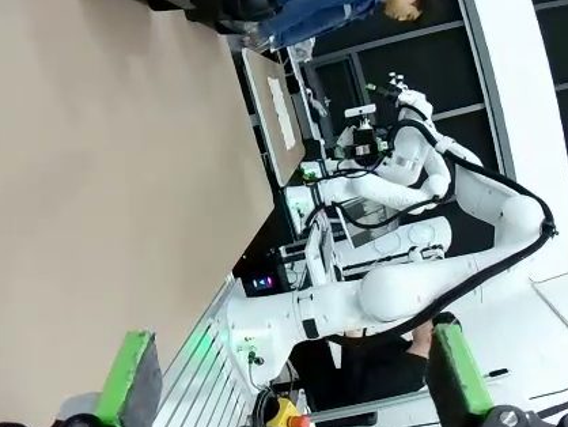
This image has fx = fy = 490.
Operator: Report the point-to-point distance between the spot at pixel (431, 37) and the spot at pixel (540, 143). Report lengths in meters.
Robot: Approximately 1.52 m.
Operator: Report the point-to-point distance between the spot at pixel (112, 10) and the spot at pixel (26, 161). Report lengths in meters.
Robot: Approximately 0.28 m.
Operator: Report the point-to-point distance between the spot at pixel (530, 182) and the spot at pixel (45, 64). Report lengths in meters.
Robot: Approximately 4.87 m.
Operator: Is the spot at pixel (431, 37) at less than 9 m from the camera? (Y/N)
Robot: Y.
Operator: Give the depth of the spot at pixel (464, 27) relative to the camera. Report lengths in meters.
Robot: Approximately 4.50 m.
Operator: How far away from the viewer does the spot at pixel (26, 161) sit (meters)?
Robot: Approximately 0.32 m.
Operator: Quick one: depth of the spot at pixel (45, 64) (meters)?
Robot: Approximately 0.37 m.
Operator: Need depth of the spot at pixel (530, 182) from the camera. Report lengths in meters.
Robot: Approximately 4.46 m.
